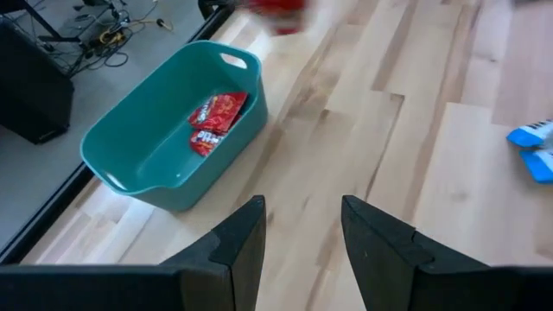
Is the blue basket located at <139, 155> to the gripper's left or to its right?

Left.

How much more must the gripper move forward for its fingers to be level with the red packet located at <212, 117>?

26.0 cm.

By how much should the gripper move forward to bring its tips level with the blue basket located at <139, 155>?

25.6 cm.

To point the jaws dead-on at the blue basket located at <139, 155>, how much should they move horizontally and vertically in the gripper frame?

Left: 19.9 cm and down: 7.0 cm.

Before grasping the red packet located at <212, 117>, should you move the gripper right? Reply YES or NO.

NO.

